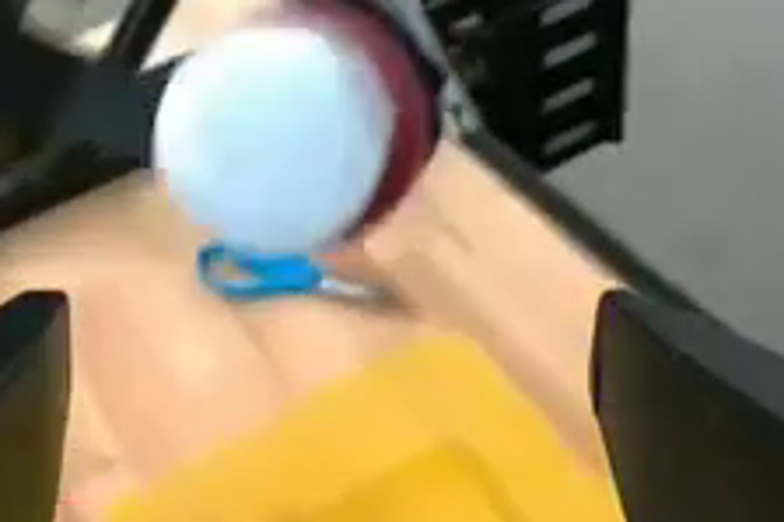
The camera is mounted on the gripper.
Operator: Should the white cap located at x=274, y=124 be moved right or left so that it lands in the horizontal middle of the photo?
Robot: Right
Operator: Considering the gripper fingers open to 4 centimetres, is the white cap located at x=274, y=124 too wide to fit between them? (Y/N)
Robot: N
